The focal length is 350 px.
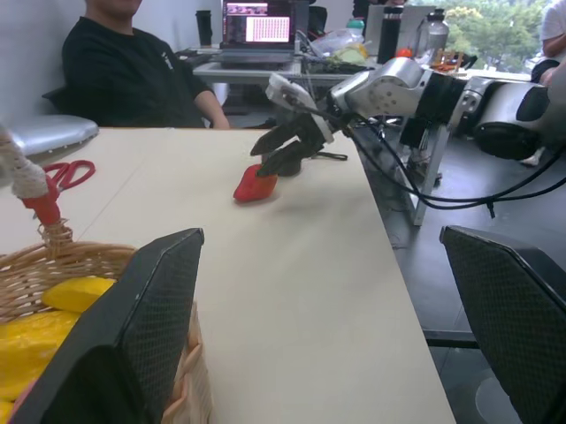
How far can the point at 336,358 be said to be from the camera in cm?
30.5

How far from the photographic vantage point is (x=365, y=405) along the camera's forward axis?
0.885 feet

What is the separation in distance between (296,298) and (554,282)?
311 mm

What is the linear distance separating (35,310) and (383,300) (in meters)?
0.320

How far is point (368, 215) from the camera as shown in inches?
19.35

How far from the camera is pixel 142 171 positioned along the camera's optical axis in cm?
62.9

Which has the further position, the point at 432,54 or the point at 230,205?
the point at 432,54

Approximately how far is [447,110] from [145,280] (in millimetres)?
411

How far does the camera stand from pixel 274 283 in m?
0.383

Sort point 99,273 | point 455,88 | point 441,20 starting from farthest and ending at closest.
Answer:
point 441,20 > point 455,88 > point 99,273

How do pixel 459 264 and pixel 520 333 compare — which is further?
pixel 459 264

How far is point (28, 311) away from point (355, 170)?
50.1 cm

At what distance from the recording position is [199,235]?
10.0 cm

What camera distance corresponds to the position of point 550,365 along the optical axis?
62 mm

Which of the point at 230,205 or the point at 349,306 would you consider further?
the point at 230,205

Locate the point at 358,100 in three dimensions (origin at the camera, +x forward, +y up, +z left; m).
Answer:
(0.438, 0.144, -0.099)

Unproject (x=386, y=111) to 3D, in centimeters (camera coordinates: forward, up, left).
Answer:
(42.9, 12.7, -13.2)

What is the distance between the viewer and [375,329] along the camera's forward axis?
0.331 m

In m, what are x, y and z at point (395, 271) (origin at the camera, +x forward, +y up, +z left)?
(0.397, -0.065, -0.132)

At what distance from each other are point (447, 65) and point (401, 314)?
145.7cm

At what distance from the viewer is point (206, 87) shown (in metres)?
1.375

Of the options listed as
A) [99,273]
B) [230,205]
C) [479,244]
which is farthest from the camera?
[230,205]

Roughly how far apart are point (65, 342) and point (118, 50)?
1171 millimetres
